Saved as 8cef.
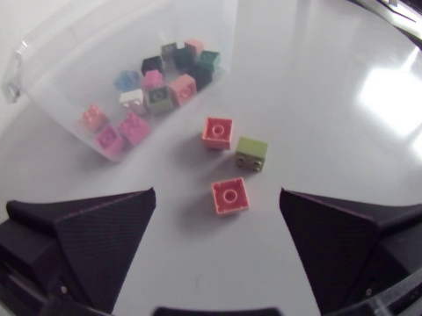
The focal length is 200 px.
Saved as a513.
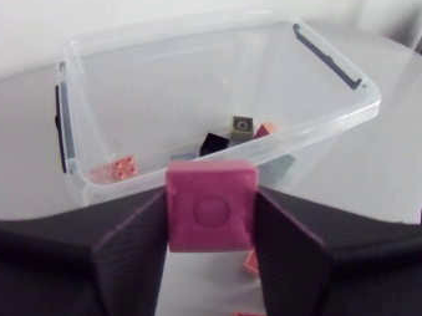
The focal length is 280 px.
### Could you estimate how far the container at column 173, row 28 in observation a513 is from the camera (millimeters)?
It's about 277 mm away.

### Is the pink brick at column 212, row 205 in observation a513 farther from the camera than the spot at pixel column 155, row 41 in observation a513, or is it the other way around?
The spot at pixel column 155, row 41 in observation a513 lies farther out.

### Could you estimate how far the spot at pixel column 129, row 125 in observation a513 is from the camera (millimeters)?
Around 343 mm.

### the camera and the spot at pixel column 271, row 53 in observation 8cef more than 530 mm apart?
Nope

